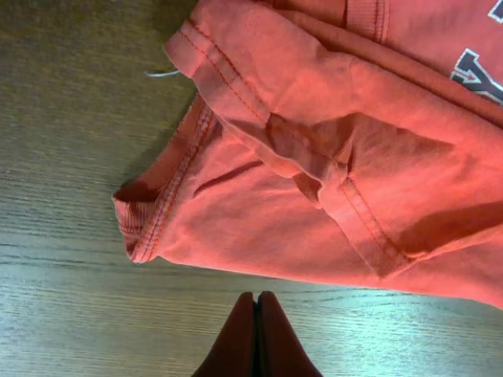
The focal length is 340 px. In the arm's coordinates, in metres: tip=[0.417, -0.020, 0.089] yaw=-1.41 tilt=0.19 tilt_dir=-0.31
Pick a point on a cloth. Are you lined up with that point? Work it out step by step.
Cloth: at (347, 173)
Spot straight below the gripper: (244, 202)
Gap right in the picture ~ 0.048 m
Gap up in the picture ~ 0.021 m
Picture right, in the arm's axes = (cos(yaw), sin(yaw)) = (cos(-1.41), sin(-1.41)) = (0.160, -0.987)
Picture up, in the arm's axes = (-sin(yaw), cos(yaw)) = (0.987, 0.160)
Move = gap right * picture right + gap up * picture up = 0.048 * (0.160, -0.987) + 0.021 * (0.987, 0.160) = (0.028, -0.044) m
New position = tip + move = (0.417, -0.020) + (0.028, -0.044) = (0.445, -0.064) m
Distance to move = sqrt(0.028**2 + (-0.044)**2) = 0.052 m
Lined up (within 0.02 m)? 0.052 >= 0.02, so no
